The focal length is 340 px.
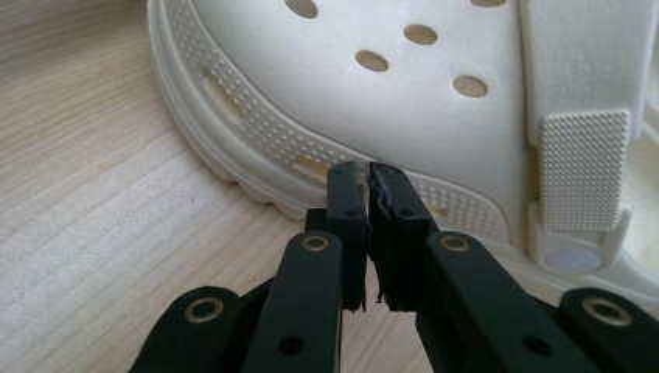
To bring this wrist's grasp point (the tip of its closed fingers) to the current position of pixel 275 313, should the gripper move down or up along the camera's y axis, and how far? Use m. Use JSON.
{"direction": "down", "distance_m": 0.019}

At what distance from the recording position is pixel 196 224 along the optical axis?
0.412 feet

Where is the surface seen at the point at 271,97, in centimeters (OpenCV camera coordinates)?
(-1.7, -2.7, 10.0)

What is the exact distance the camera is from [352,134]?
0.342ft

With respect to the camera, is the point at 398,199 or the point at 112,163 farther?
the point at 112,163

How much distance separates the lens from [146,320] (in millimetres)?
113

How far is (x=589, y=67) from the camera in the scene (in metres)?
0.084

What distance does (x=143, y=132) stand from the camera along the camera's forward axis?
0.418 ft

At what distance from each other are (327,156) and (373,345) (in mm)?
82

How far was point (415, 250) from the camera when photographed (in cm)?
8.0

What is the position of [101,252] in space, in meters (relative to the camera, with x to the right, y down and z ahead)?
(-0.077, 0.022, 0.113)

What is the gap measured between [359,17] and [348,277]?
0.257 feet

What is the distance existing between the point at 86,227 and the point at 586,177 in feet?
0.510

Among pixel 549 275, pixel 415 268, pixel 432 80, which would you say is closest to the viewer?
pixel 415 268

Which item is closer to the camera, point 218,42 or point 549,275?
point 218,42

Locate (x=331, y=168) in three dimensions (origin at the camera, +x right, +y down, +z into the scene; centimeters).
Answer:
(0.1, -0.5, 10.2)

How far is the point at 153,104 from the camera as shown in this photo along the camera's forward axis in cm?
13.1

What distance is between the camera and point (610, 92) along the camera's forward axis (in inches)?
3.34

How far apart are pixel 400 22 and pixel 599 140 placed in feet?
0.213

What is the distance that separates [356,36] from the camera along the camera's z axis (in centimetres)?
10.4

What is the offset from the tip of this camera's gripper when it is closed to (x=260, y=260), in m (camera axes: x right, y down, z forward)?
(-0.037, 0.027, 0.019)

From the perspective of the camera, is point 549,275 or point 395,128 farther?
point 549,275

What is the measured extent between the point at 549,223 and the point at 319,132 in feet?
0.242

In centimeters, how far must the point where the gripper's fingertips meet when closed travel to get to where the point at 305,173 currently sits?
1.9

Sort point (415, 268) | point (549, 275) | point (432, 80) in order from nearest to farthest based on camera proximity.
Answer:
1. point (415, 268)
2. point (432, 80)
3. point (549, 275)

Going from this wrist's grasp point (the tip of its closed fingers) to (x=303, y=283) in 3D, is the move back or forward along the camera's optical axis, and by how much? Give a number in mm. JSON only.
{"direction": "back", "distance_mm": 50}

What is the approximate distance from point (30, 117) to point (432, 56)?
0.137m
